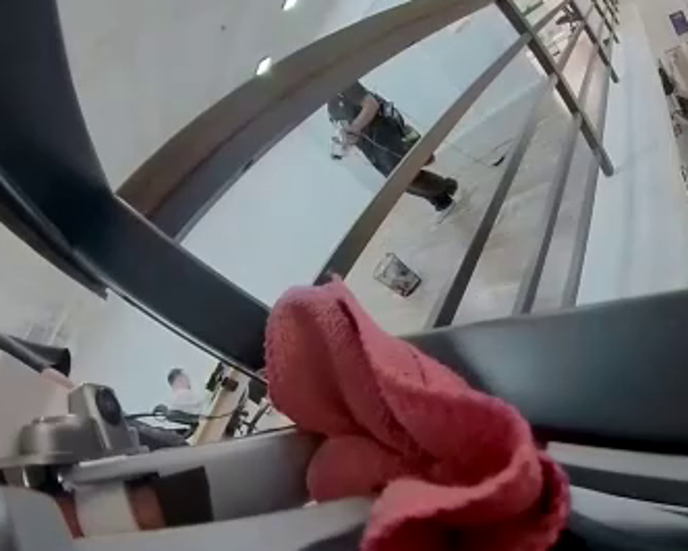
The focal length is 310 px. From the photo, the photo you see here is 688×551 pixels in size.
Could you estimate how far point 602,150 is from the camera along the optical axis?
0.85 meters

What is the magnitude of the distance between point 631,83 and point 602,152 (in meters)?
1.10

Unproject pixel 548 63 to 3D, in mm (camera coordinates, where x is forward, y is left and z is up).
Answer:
(776, -578, 731)

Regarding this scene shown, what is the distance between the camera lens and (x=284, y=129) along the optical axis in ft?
1.34

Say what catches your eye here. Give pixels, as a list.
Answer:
- red cloth (430, 444)

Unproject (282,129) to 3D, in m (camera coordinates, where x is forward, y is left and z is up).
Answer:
(0.404, 0.084, 0.181)

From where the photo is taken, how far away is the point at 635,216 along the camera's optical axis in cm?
67.1

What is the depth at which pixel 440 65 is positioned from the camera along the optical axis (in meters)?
3.69

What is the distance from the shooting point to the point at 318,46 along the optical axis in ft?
1.26

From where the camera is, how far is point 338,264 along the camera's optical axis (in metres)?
0.38

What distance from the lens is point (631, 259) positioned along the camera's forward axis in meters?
0.60

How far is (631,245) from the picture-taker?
24.78 inches
